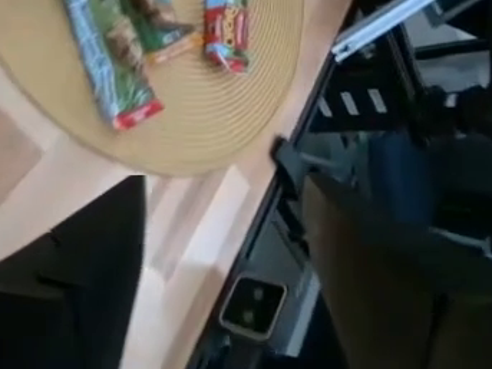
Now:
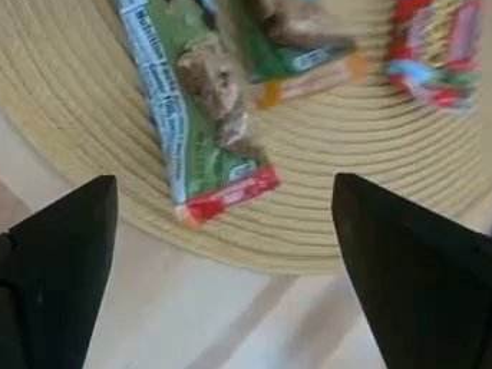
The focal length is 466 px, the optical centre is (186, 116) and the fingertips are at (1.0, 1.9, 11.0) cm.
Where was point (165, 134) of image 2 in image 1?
[98, 80]
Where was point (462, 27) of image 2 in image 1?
[240, 25]
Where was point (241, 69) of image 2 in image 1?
[139, 40]
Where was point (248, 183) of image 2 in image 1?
[147, 108]
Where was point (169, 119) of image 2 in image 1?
[101, 71]
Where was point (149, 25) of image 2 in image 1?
[88, 13]
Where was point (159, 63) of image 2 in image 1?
[93, 37]
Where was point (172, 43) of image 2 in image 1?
[103, 24]
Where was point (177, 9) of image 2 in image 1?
[107, 3]
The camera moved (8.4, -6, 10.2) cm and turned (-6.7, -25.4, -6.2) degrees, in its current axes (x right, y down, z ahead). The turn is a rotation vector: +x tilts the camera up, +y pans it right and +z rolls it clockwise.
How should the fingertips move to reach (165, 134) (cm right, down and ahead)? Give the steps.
Match in image 1: (98, 80)
Lens distortion: small
With the camera's turn undone = (98, 80) rotated by (6.7, 25.4, 6.2) degrees = (316, 24)
Parallax in x = 316 − 165 = 151 px
Pixels from centre = 316 − 186 = 130 px
Depth = (focal length × move right − pixels from centre × move ahead) ÷ parallax = (466 × 8.4 − 130 × 10.2) ÷ 151 = (3914.4 − 1326) ÷ 151 = 2588.4 ÷ 151 = 17.1 cm
Right of the camera = (x − centre x) × depth ÷ focal length = (165 − 186) × 17.1 ÷ 466 = -0.8 cm
Down from the camera = (y − centre y) × depth ÷ focal length = (134 − 116) × 17.1 ÷ 466 = 0.7 cm
From the fingertips = (right, down, depth) − fingertips = (-0.8, 0.7, 17.1) − (1.0, 1.9, 11.0) = (-1.8, -1.2, 6.1) cm
If I closed now, would that point be between the fingertips? no
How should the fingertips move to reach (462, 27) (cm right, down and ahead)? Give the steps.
Match in image 1: (240, 25)
Lens distortion: small
With the camera's turn undone = (240, 25) rotated by (6.7, 25.4, 6.2) degrees = (500, -35)
Parallax in y = -35 − 27 = -62 px
Pixels from centre = -35 − 116 = -151 px
Depth = (focal length × move down − pixels from centre × move ahead) ÷ parallax = (466 × (-6) − (-151) × 10.2) ÷ (-62) = (-2796 − (-1540.2)) ÷ (-62) = -1255.8 ÷ (-62) = 20.3 cm
Right of the camera = (x − centre x) × depth ÷ focal length = (462 − 186) × 20.3 ÷ 466 = 12.0 cm
Down from the camera = (y − centre y) × depth ÷ focal length = (27 − 116) × 20.3 ÷ 466 = -3.9 cm
From the fingertips = (right, down, depth) − fingertips = (12.0, -3.9, 20.3) − (1.0, 1.9, 11.0) = (11.0, -5.8, 9.3) cm
If I closed now, would that point be between the fingertips? no
